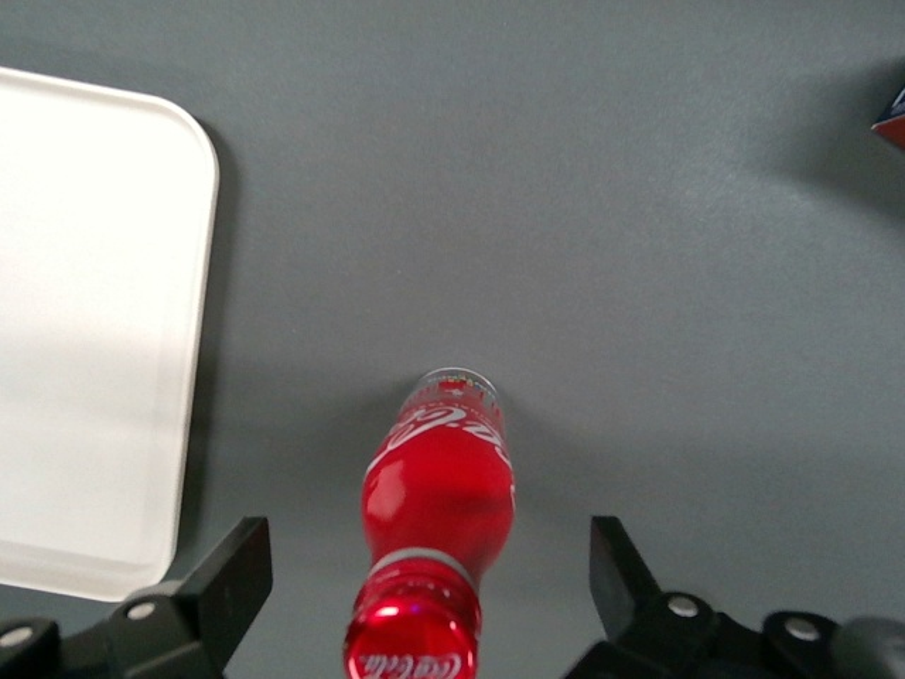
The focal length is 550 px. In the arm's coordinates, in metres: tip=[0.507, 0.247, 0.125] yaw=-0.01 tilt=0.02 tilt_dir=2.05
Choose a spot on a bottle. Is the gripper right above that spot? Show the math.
Bottle: at (440, 511)
Where the gripper would land: (424, 527)
Error right in the picture ≈ 0.005 m
Error up in the picture ≈ 0.005 m
Picture right, in the arm's axes = (cos(yaw), sin(yaw)) = (cos(-0.01), sin(-0.01)) = (1.000, -0.010)
Picture up, in the arm's axes = (-sin(yaw), cos(yaw)) = (0.010, 1.000)
Move = error right × picture right + error up × picture up = 0.005 × (1.000, -0.010) + 0.005 × (0.010, 1.000) = (0.005, 0.005) m
New position = tip + move = (0.507, 0.247) + (0.005, 0.005) = (0.512, 0.252) m
Distance to move = √(0.005² + 0.005²) = 0.007 m
Lined up (within 0.02 m)? 0.007 < 0.02, so yes
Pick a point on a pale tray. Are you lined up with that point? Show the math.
Pale tray: at (85, 326)
Where the gripper would land: (424, 527)
Error right in the picture ≈ -0.190 m
Error up in the picture ≈ 0.049 m
Picture right, in the arm's axes = (cos(yaw), sin(yaw)) = (cos(-0.01), sin(-0.01)) = (1.000, -0.010)
Picture up, in the arm's axes = (-sin(yaw), cos(yaw)) = (0.010, 1.000)
Move = error right × picture right + error up × picture up = -0.190 × (1.000, -0.010) + 0.049 × (0.010, 1.000) = (-0.190, 0.051) m
New position = tip + move = (0.507, 0.247) + (-0.190, 0.051) = (0.317, 0.298) m
Distance to move = √((-0.190)² + 0.051²) = 0.197 m
Lined up (within 0.02 m)? 0.197 ≥ 0.02, so no
